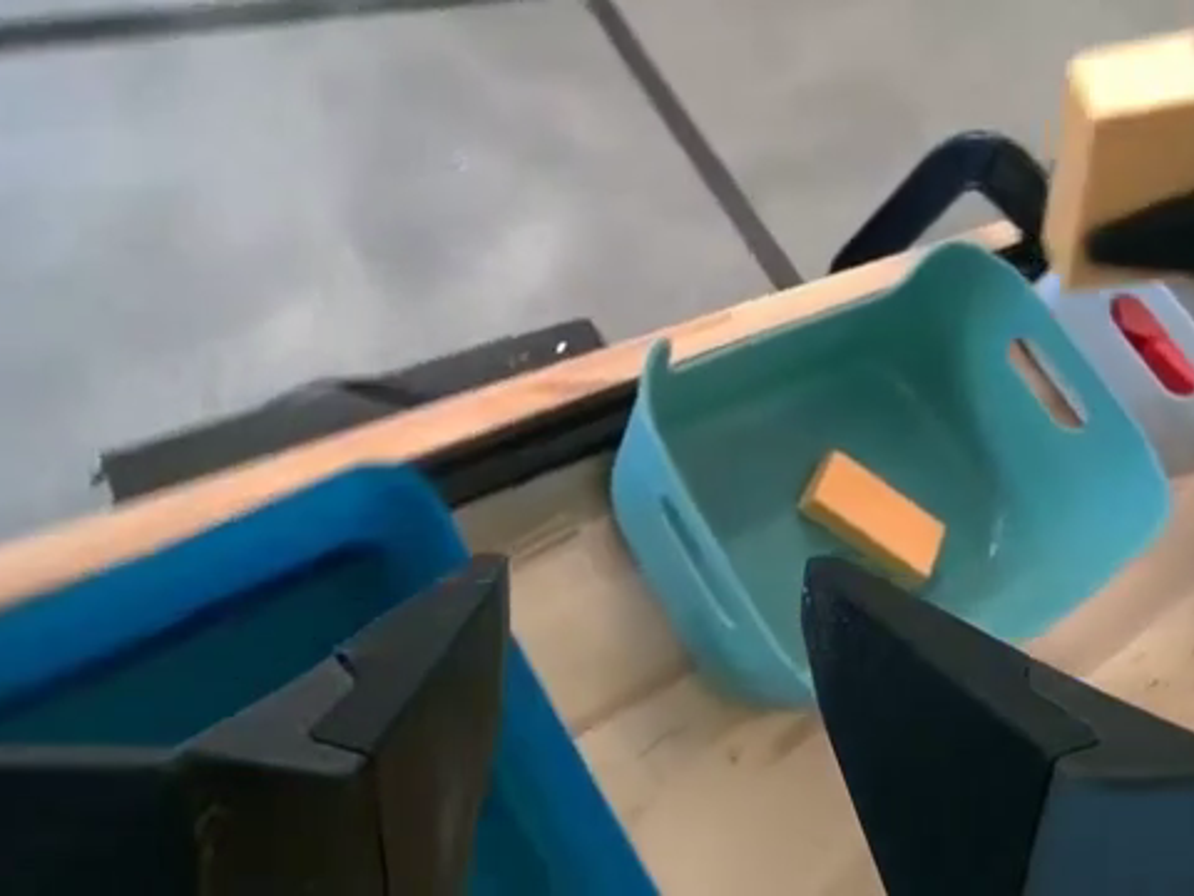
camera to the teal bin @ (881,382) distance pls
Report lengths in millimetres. approximately 396 millimetres
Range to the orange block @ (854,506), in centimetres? approximately 34.5 centimetres
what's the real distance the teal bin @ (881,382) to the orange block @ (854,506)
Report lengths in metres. approximately 0.083 metres
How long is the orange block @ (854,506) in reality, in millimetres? approximately 64 millimetres
